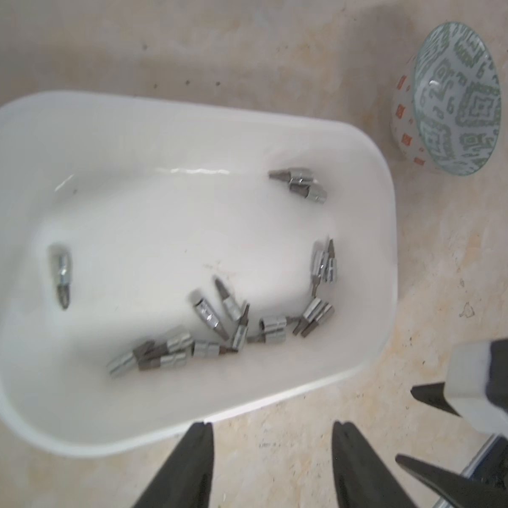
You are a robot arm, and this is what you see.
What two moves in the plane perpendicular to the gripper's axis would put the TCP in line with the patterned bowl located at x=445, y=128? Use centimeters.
18.4 right, 7.3 up

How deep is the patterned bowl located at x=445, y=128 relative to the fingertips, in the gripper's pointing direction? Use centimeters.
24.7

